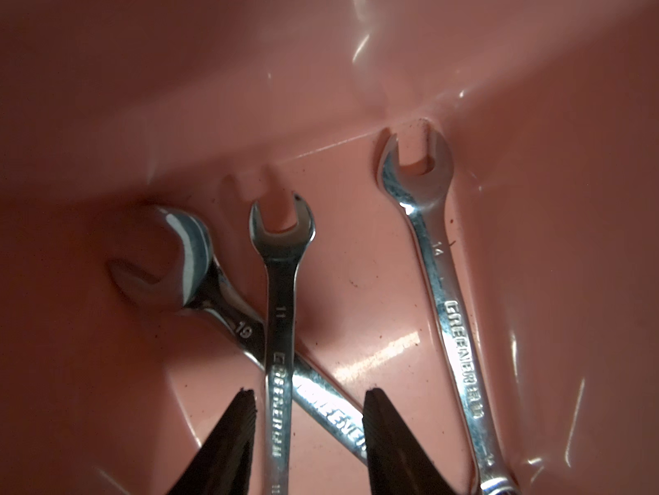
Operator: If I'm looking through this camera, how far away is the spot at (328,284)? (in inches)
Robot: 4.6 in.
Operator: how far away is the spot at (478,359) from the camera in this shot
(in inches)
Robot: 5.1 in.
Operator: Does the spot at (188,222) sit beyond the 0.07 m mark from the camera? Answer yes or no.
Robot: Yes.
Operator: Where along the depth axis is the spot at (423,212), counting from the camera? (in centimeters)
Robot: 11.3 cm.
